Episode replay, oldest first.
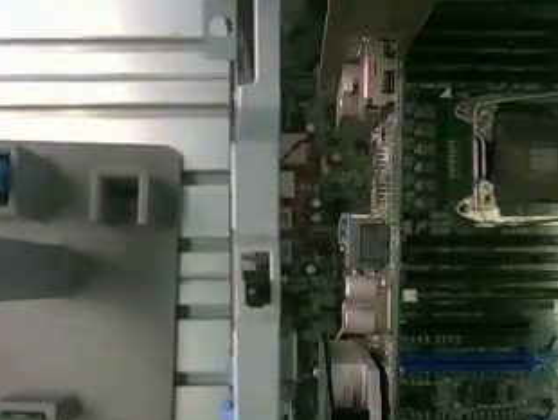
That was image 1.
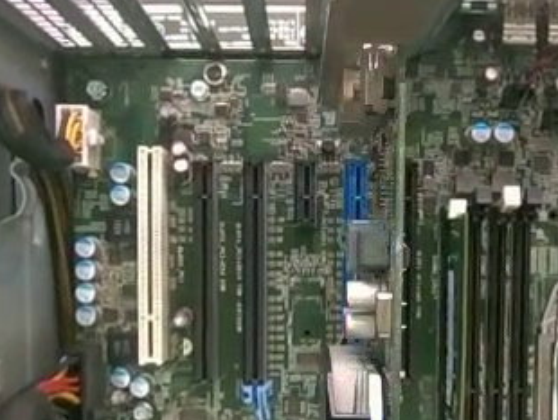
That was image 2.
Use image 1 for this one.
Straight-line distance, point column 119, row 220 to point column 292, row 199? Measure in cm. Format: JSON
{"answer_cm": 9.8}

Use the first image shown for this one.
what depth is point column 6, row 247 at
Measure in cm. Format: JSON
{"answer_cm": 32.8}

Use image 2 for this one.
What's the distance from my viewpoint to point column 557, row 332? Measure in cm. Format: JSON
{"answer_cm": 28.2}

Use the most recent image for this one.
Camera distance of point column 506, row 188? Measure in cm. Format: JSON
{"answer_cm": 27.4}

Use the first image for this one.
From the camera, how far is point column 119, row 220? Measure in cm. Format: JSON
{"answer_cm": 40.6}

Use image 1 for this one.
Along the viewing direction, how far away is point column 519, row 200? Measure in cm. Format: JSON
{"answer_cm": 40.2}

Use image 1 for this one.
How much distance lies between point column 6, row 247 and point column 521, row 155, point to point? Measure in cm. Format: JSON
{"answer_cm": 27.8}

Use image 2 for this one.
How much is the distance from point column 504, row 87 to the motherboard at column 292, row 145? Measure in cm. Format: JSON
{"answer_cm": 9.1}

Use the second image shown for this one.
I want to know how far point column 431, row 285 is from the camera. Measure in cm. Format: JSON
{"answer_cm": 29.0}

